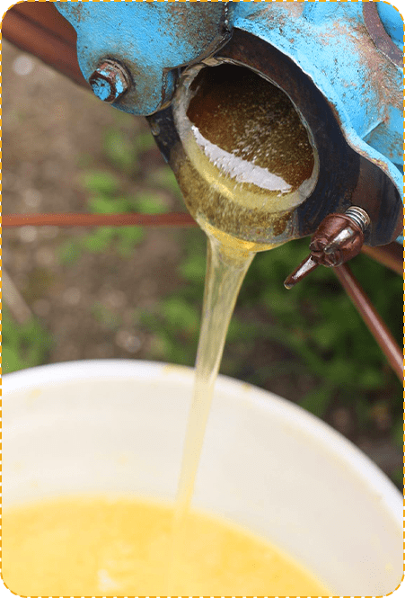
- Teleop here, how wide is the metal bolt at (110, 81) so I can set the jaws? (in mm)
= 18
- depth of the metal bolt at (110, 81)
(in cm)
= 43.6
